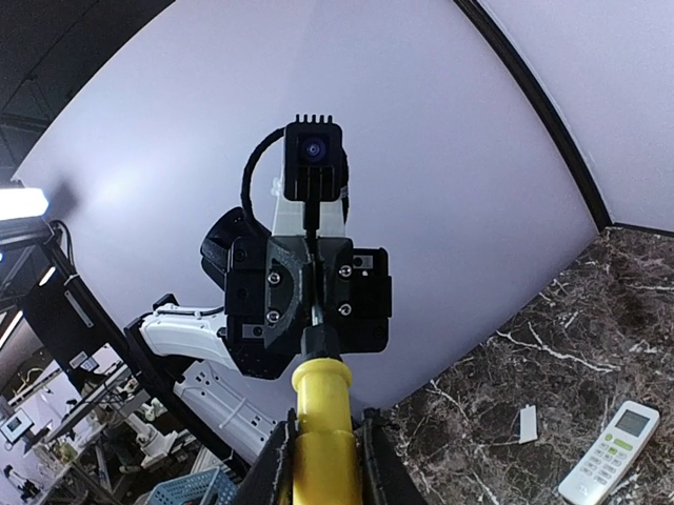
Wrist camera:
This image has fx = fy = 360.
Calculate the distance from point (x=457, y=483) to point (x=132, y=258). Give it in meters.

0.693

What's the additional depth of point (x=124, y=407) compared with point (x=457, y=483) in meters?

0.383

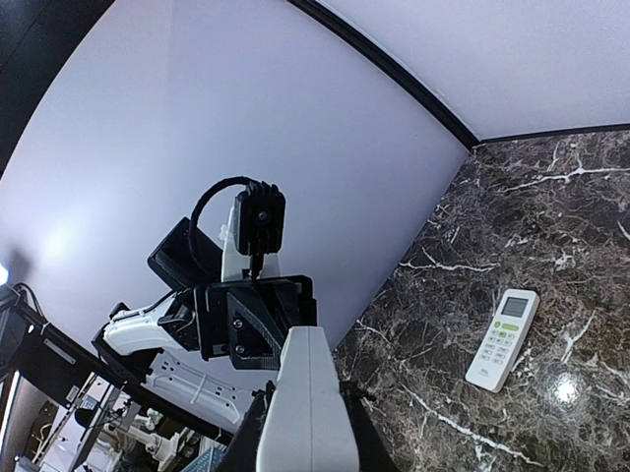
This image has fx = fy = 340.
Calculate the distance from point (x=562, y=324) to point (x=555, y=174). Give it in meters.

0.268

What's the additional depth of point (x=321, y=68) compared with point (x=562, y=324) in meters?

0.396

